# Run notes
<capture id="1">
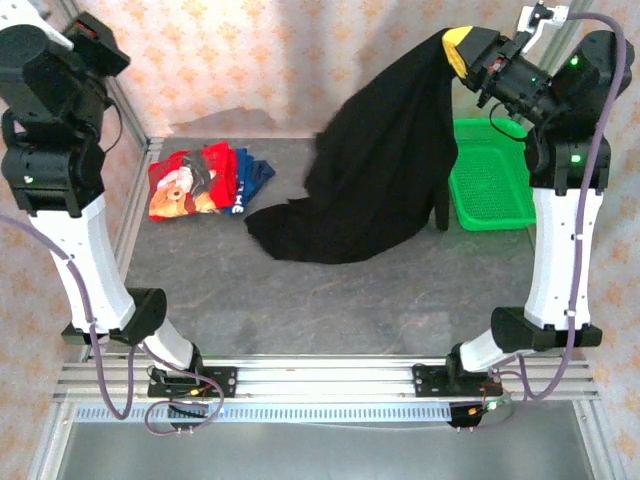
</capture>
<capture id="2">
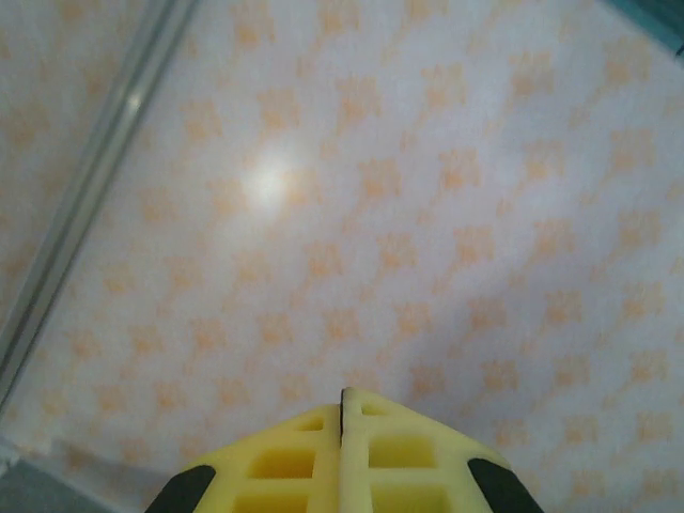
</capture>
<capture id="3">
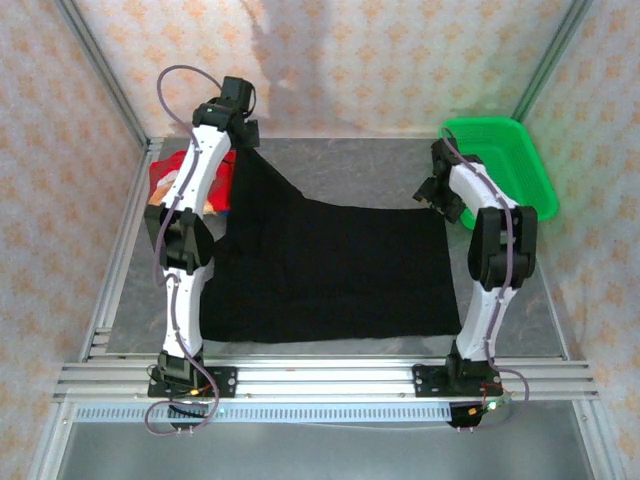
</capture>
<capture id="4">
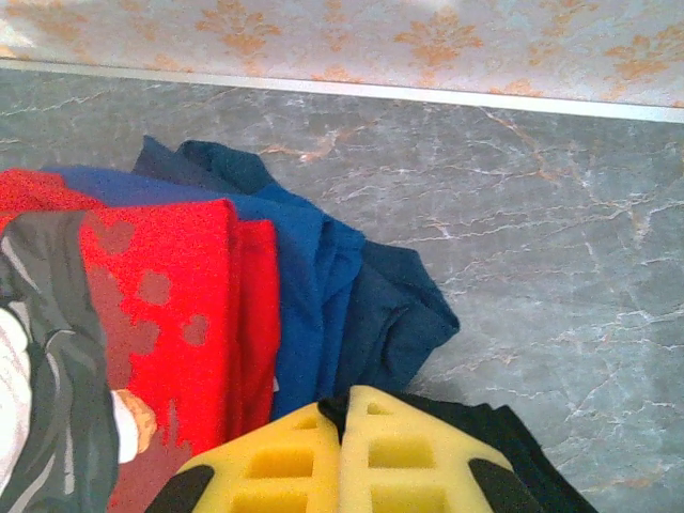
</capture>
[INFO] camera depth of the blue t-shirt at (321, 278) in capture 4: 24.4 cm
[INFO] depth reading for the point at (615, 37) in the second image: 43.9 cm
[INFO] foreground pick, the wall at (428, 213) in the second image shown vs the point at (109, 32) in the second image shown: the point at (109, 32) in the second image shown
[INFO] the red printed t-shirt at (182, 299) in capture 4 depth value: 19.6 cm
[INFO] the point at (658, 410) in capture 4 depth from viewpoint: 26.9 cm
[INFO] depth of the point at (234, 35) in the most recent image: 30.3 cm
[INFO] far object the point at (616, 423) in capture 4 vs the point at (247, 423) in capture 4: the point at (616, 423) in capture 4
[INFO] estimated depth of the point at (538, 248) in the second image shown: 51.1 cm
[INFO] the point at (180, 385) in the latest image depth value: 19.4 cm
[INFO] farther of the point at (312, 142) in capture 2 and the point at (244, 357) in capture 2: the point at (244, 357) in capture 2
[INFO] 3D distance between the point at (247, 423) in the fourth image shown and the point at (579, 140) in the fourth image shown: 29.7 cm
